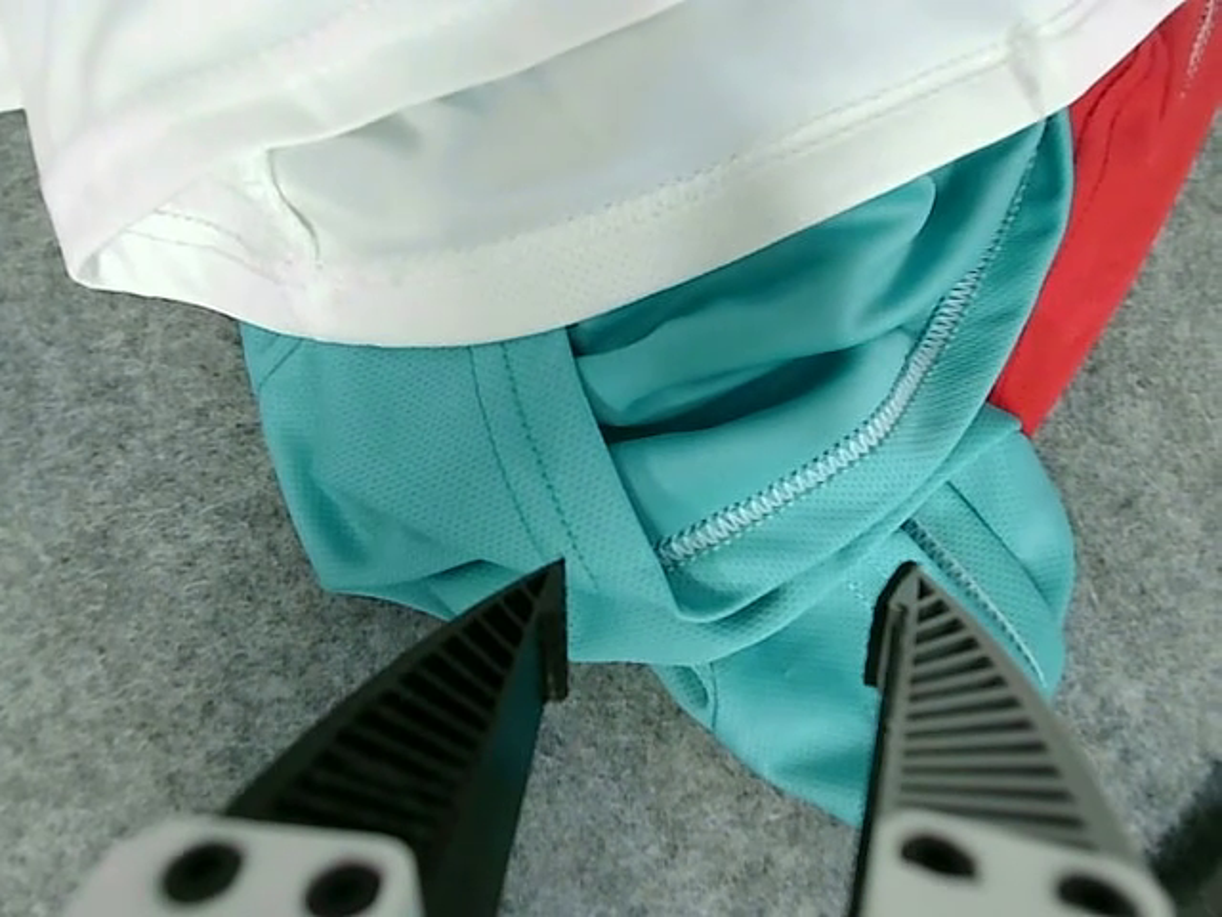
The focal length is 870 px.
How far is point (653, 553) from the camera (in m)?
0.140
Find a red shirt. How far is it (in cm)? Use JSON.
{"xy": [1127, 213], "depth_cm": 19.2}
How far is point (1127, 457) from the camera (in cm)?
20.6
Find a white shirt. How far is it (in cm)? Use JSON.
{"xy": [575, 134], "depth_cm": 13.7}
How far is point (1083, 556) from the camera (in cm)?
20.4
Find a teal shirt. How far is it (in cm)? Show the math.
Location: (764, 383)
Endpoints: (670, 291), (802, 798)
Apparent span = sqrt((802 - 670)**2 + (798 - 291)**2) = 524 px
Actual span ~ 10.2 cm
Depth = focal length * actual span / apparent span = 870 * 10.2 / 524 = 16.9 cm
